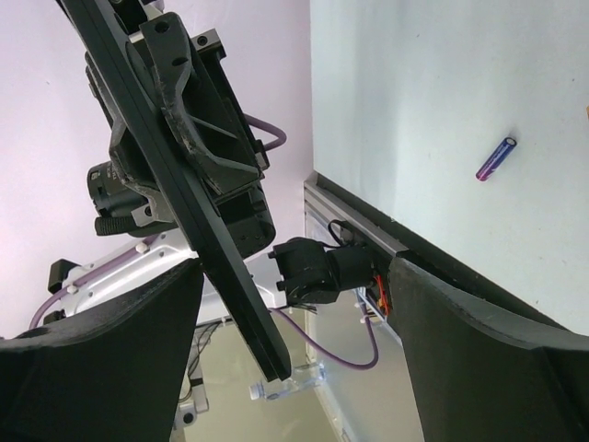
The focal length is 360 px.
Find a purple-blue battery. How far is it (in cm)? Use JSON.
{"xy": [508, 145], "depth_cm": 27.2}
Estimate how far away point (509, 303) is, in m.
0.312
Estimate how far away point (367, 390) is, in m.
0.641
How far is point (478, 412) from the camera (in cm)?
7.7
